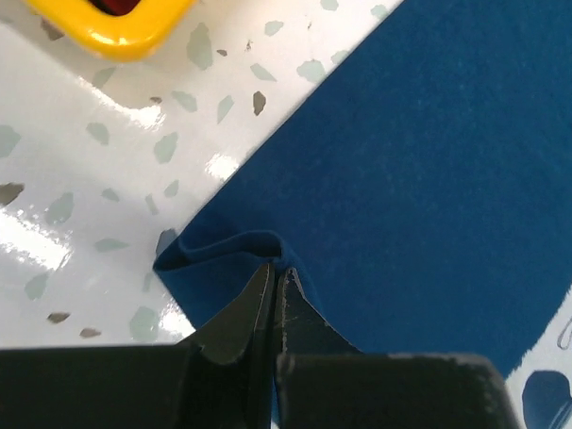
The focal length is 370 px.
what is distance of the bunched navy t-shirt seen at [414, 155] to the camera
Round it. 9 in
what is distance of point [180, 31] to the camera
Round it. 7 in
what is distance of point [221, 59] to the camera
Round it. 8 in
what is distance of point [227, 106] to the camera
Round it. 8 in
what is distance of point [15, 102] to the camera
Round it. 7 in
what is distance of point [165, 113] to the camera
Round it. 7 in
